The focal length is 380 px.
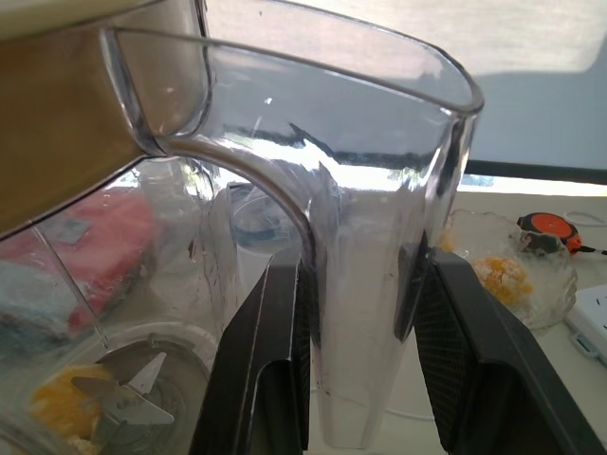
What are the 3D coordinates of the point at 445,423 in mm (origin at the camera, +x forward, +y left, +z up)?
(70, -28, -37)

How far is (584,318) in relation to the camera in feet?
1.15

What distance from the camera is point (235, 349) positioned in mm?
62

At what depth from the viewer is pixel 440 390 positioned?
2.83 inches

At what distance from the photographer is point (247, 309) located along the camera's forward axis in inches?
2.69

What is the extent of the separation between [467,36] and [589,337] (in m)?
0.47

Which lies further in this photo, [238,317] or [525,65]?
[525,65]

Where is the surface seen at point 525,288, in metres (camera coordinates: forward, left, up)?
(0.376, -0.232, -0.063)

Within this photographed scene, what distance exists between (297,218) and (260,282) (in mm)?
15

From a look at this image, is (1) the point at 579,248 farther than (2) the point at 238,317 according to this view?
Yes

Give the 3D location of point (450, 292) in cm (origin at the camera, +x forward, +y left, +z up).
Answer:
(6.9, -2.8, -1.2)

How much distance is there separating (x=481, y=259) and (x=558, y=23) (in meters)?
0.43

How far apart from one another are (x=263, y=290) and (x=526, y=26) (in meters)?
0.69

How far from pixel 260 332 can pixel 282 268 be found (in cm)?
1.5

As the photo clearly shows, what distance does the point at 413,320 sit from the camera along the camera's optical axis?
0.278ft

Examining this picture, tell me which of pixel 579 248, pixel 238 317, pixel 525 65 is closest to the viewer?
pixel 238 317

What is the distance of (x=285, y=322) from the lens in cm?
6.5

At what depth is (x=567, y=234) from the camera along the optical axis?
1.437 ft

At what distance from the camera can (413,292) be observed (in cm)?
7.6

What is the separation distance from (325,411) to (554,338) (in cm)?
34.5

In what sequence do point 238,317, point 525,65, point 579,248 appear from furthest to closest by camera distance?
1. point 525,65
2. point 579,248
3. point 238,317

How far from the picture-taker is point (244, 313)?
6.8 centimetres
